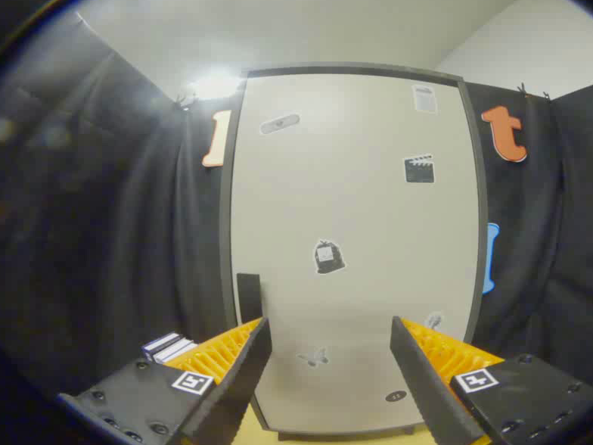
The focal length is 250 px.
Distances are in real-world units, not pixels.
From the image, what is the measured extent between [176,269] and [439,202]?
40.09 inches

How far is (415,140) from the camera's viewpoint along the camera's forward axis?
299 mm

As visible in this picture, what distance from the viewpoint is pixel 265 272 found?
12.66 inches

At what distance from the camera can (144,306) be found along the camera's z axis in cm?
81.1

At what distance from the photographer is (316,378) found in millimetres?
316

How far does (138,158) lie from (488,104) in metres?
1.531

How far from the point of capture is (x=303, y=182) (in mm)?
319

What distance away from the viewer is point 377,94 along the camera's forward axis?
311 millimetres

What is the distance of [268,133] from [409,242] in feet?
0.849

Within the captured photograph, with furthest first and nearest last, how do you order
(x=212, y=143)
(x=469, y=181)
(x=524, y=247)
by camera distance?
(x=212, y=143) > (x=524, y=247) > (x=469, y=181)

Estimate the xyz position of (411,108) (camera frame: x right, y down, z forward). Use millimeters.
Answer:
(163, -196, 302)

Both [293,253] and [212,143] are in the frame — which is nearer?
[293,253]

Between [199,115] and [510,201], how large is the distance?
1470mm

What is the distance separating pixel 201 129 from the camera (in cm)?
105.2

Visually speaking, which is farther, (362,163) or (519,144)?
(519,144)

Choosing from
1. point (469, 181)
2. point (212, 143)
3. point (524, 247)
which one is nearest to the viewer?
point (469, 181)

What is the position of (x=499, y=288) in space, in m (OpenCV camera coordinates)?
(0.810, 0.319, 0.724)

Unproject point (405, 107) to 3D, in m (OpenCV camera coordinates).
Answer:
(0.154, -0.197, 0.303)

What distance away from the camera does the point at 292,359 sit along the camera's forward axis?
1.044ft

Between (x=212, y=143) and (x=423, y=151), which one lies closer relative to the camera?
(x=423, y=151)

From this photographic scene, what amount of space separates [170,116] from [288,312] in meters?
1.216

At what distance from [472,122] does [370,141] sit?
180mm

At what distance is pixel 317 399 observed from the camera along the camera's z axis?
1.045 ft
